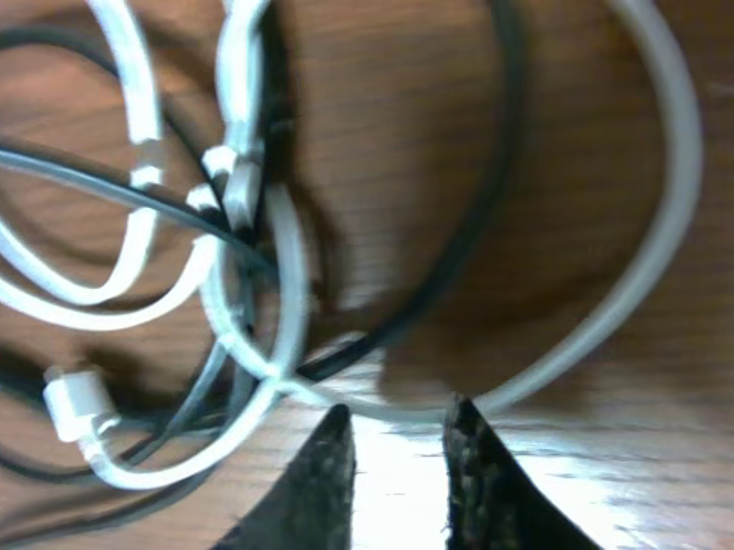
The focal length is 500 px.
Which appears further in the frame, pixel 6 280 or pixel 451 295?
pixel 6 280

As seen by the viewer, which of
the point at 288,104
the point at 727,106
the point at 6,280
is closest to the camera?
the point at 727,106

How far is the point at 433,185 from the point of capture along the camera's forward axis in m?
0.103

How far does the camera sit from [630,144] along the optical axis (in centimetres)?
9.1

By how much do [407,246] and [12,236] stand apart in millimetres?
109

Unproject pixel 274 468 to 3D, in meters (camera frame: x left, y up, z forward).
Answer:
(0.023, -0.048, 0.124)

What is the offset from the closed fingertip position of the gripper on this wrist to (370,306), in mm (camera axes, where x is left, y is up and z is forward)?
(3, 27, 16)

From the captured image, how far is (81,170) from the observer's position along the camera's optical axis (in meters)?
0.125

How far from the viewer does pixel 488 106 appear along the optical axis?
9.8 centimetres

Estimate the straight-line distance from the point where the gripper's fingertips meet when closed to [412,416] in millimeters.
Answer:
18

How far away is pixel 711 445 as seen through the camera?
0.094 m

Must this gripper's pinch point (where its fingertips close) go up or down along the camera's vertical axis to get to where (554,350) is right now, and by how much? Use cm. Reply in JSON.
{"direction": "up", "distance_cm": 1.9}

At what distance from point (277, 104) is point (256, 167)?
16mm

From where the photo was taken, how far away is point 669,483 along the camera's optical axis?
0.320ft

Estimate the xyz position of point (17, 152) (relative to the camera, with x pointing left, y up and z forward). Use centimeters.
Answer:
(8.9, 3.1, 12.9)

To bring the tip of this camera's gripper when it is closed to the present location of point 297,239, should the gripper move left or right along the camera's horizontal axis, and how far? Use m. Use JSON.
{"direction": "left", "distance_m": 0.019}

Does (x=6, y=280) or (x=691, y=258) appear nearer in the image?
(x=691, y=258)

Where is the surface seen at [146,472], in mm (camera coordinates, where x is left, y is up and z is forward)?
(54, -48, 123)

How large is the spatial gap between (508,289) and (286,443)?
6.5cm

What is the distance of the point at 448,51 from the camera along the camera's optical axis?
9.8 cm

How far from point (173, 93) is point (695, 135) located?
111mm

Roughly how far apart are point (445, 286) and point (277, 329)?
0.040 m

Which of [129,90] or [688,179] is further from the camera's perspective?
[129,90]

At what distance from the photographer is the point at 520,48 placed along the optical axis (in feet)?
0.310

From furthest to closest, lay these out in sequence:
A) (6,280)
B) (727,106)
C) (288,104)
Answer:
(6,280), (288,104), (727,106)

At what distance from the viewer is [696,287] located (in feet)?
0.300
